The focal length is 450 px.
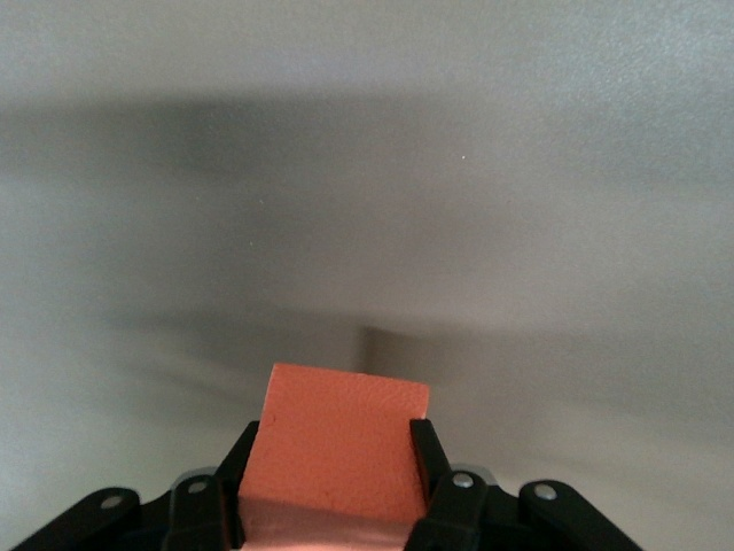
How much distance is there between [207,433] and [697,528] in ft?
0.800

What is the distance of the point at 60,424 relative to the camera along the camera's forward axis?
27.0 cm

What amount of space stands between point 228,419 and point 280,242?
10.6cm

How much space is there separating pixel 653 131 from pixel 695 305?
68mm

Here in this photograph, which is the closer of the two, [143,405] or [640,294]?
[640,294]

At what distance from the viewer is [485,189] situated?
0.170m

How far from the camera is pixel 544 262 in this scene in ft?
0.572

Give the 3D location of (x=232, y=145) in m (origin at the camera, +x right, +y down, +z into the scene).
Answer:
(-0.058, -0.056, 0.188)

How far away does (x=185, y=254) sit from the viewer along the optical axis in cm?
21.0

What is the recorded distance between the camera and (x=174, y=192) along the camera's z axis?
20.1 cm

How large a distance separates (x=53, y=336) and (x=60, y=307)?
0.022m

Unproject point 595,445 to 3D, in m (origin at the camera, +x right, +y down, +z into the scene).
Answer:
(0.101, 0.075, 0.197)

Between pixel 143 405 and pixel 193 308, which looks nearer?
pixel 193 308

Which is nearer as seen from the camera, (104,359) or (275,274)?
(275,274)

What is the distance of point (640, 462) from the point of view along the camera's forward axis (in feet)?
0.638

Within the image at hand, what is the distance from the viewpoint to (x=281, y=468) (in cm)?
13.0

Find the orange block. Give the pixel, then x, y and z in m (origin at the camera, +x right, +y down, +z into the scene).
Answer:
(338, 442), at (-0.010, 0.052, 0.141)

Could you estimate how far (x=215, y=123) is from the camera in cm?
18.7
